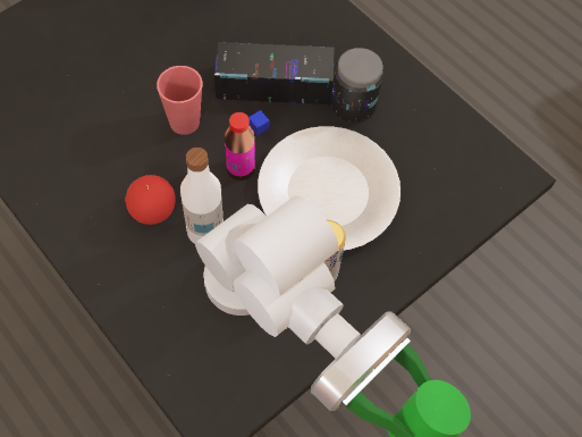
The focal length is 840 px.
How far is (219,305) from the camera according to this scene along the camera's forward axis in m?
1.269

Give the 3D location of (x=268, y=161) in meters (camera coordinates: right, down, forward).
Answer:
(-0.038, -0.094, 1.384)

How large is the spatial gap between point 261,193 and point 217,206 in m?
0.140

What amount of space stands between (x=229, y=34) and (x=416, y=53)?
0.940 metres

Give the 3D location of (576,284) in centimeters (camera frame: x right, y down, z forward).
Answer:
(67.5, 15.5, 204.3)

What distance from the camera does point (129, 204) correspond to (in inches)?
51.11

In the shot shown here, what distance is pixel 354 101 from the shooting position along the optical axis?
138.4 centimetres

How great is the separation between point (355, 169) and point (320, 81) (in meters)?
0.160

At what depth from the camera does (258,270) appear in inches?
39.52

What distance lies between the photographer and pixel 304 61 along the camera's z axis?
4.640 feet

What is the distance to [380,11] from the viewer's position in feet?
7.865

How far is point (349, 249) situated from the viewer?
1318 millimetres

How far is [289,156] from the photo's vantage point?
4.591 ft

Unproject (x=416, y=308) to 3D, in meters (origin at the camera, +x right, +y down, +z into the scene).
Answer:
(0.294, 0.210, 1.999)

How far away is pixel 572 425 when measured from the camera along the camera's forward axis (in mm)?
1894
